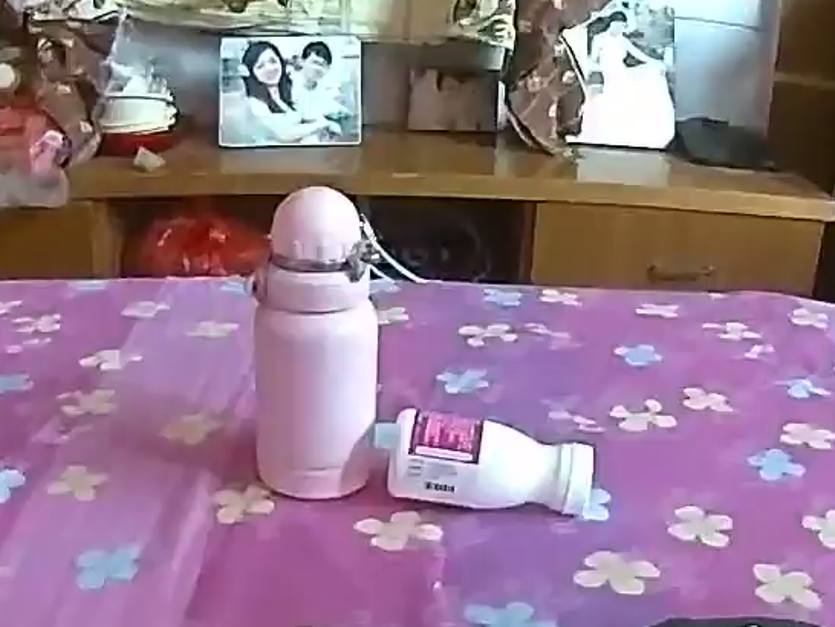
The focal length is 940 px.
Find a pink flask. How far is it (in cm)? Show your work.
Position in the image: (318, 332)
Edge pixels: (315, 187), (315, 497)
Apparent span = 497 - 187 = 310 px
True span ~ 17.1 cm
Distance = focal length * true span / apparent span = 940 * 17.1 / 310 = 51.9 cm
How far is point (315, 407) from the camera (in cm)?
50.3
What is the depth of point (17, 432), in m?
0.578
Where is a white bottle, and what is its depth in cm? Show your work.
Position in the image: (454, 462)
Edge pixels: (390, 451), (592, 480)
Apparent span = sqrt((592 - 390)**2 + (480 - 451)**2) = 204 px
True span ~ 11.1 cm
Distance = focal length * true span / apparent span = 940 * 11.1 / 204 = 51.1 cm
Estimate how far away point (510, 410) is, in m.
0.644
